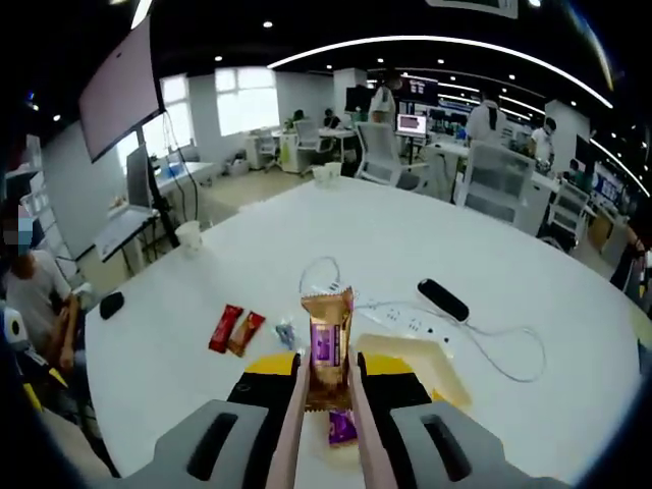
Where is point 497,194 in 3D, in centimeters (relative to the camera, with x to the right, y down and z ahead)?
(110.0, -38.2, 105.9)

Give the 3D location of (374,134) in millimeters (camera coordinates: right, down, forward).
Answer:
(336, -875, 1416)

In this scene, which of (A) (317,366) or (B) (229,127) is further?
(B) (229,127)

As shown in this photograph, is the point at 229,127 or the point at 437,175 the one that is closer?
the point at 437,175

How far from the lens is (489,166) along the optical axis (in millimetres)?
995

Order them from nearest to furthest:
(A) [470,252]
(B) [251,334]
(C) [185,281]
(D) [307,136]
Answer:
(B) [251,334], (C) [185,281], (A) [470,252], (D) [307,136]

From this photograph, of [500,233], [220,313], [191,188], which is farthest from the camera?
[191,188]

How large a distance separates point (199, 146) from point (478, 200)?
15.807ft

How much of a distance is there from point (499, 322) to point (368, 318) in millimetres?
266

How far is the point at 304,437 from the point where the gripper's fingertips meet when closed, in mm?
196

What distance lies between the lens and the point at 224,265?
48.6 cm

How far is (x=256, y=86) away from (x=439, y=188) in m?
4.682

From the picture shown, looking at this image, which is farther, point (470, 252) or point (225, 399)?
point (470, 252)

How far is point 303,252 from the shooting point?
51.5cm

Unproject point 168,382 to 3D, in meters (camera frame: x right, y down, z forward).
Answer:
(-0.269, 0.218, 0.236)

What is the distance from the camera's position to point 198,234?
502 millimetres

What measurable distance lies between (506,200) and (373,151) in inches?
42.41

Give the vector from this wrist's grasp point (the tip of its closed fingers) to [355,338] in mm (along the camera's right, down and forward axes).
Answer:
(29, 81, 194)

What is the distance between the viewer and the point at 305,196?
0.804m

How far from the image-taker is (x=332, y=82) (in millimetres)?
5075

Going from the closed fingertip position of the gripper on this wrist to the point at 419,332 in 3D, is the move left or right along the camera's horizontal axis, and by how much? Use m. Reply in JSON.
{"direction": "right", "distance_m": 0.138}

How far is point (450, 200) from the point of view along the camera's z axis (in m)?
2.150

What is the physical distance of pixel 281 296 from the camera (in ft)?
1.319

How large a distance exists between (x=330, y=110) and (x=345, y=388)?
20.405 feet

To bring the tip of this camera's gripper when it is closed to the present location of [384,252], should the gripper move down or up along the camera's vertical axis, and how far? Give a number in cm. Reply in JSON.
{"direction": "up", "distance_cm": 5.6}

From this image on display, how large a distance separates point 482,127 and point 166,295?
2.240 metres

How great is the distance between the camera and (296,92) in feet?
14.887
